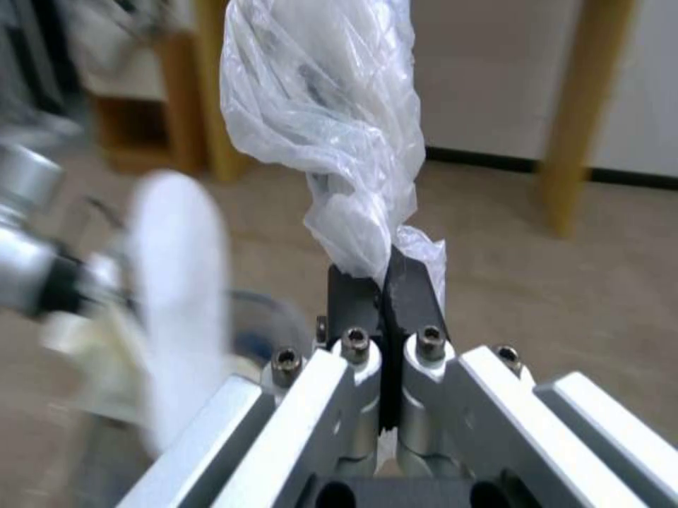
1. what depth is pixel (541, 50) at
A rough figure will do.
1.4 m
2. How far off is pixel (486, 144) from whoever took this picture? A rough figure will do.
1.6 m
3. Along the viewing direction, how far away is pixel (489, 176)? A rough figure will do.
1.6 m
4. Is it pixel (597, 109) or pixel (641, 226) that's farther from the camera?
pixel (641, 226)
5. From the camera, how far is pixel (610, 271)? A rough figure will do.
1.1 m
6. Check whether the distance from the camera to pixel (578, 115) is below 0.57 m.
no
